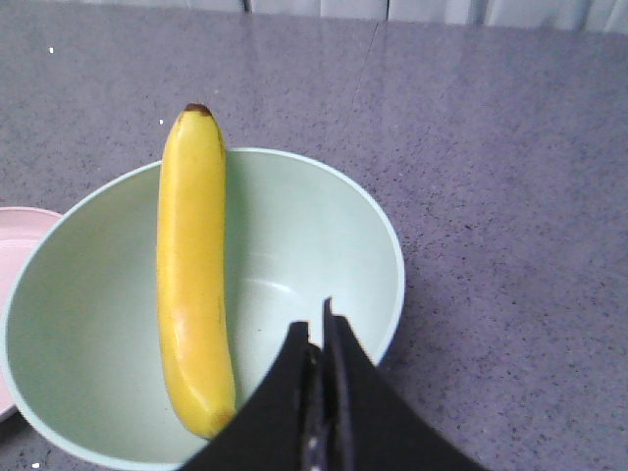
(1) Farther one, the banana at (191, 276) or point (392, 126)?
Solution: point (392, 126)
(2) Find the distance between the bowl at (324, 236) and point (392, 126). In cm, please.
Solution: 21.6
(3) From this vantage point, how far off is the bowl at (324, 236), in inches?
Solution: 12.6
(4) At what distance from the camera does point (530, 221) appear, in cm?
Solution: 39.2
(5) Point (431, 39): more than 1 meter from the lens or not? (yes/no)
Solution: no
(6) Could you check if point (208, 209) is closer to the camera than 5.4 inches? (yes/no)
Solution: no
